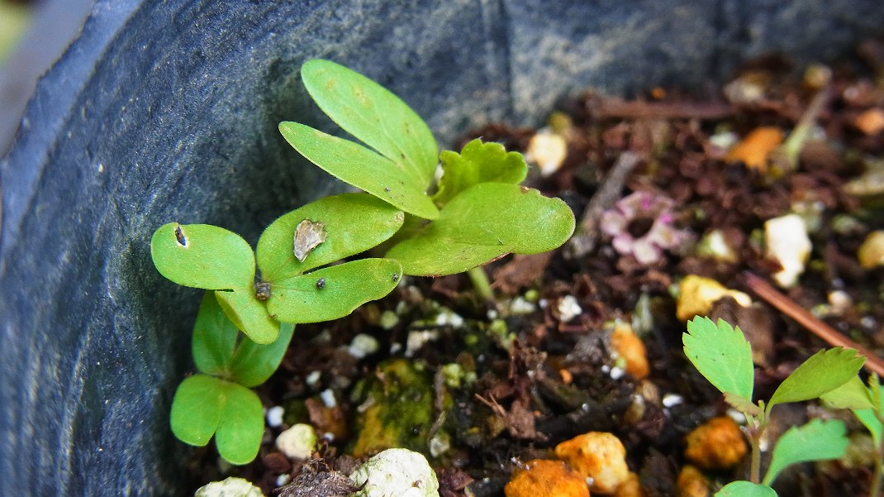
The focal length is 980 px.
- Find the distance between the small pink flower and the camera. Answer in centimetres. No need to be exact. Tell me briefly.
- About 9 centimeters.
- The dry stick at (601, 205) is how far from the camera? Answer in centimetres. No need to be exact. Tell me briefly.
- 9 centimeters or so.
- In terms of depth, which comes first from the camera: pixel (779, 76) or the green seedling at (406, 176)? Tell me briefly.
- That's the green seedling at (406, 176).
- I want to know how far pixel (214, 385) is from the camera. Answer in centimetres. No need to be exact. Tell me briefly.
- Looks like 8 centimeters.
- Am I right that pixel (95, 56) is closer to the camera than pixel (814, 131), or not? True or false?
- true
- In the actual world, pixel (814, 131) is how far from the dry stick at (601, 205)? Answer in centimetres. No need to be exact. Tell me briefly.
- 3 centimeters or so.
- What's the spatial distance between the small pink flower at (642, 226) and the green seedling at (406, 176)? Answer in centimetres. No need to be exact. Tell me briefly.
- roughly 3 centimeters
